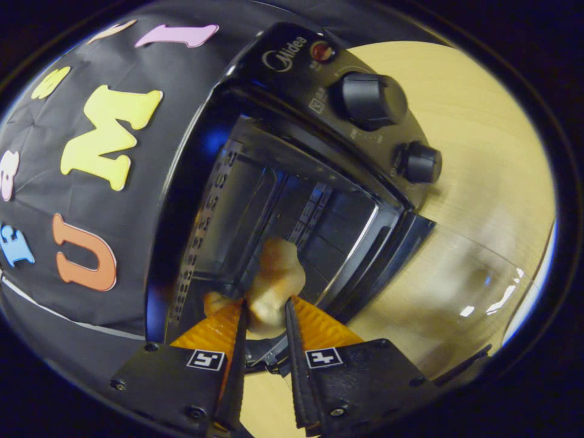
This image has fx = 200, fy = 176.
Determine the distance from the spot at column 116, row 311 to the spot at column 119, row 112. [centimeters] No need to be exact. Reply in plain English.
Somewhere around 78 centimeters.
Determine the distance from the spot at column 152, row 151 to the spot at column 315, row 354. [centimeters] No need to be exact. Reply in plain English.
Somewhere around 58 centimeters.
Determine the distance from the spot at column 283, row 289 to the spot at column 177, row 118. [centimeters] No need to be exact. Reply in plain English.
Somewhere around 55 centimeters.
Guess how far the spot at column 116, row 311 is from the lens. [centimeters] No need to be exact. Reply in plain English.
It's roughly 41 centimeters from the lens.
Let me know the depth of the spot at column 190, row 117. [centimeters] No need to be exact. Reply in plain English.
Approximately 41 centimeters.
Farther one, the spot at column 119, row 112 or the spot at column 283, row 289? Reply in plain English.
The spot at column 119, row 112.
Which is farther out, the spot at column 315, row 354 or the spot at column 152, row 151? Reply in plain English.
The farther one is the spot at column 152, row 151.
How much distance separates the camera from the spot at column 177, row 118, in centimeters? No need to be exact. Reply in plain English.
I'd say 40 centimeters.
